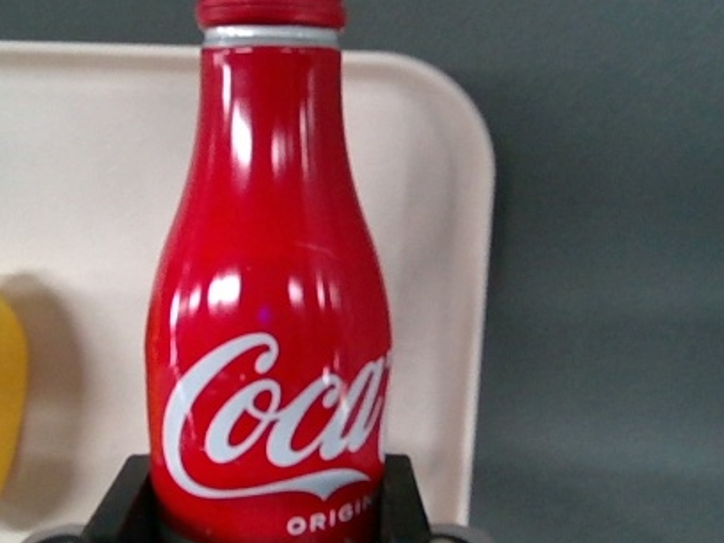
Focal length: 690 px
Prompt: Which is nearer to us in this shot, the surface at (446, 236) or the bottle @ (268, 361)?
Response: The bottle @ (268, 361).

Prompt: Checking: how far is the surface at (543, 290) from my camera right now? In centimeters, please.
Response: Approximately 20.8 cm.

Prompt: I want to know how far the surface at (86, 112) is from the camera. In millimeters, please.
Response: Approximately 211 mm.

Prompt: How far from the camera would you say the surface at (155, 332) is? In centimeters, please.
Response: Approximately 12.0 cm.

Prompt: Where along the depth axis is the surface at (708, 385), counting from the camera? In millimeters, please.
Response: Approximately 207 mm.

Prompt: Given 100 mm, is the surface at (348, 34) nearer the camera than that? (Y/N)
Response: N.

